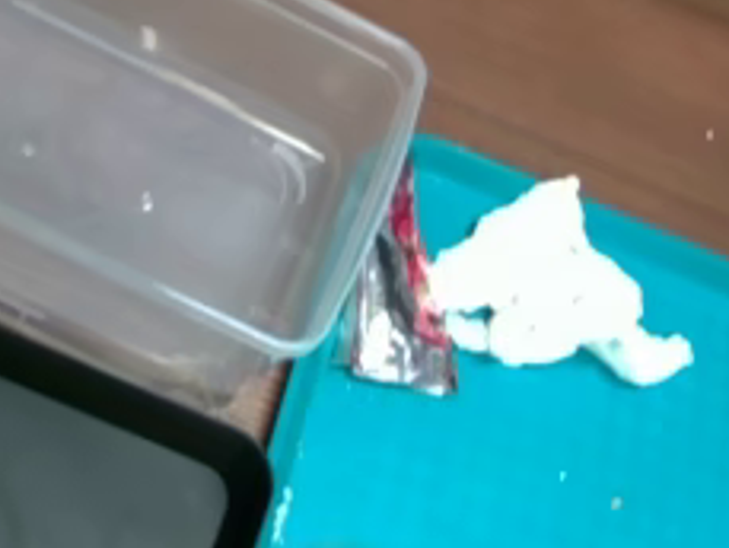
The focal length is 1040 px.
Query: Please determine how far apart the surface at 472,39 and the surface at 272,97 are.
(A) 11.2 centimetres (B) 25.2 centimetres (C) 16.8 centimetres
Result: (C) 16.8 centimetres
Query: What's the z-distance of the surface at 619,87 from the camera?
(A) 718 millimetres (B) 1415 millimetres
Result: (A) 718 millimetres
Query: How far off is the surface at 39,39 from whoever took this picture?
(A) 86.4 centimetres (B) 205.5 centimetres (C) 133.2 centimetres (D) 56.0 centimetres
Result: (D) 56.0 centimetres
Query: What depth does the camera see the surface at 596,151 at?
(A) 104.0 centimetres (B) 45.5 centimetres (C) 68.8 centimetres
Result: (C) 68.8 centimetres
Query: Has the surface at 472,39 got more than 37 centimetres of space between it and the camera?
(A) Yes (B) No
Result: (A) Yes
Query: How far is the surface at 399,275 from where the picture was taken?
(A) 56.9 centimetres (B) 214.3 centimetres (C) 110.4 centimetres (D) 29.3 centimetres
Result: (A) 56.9 centimetres
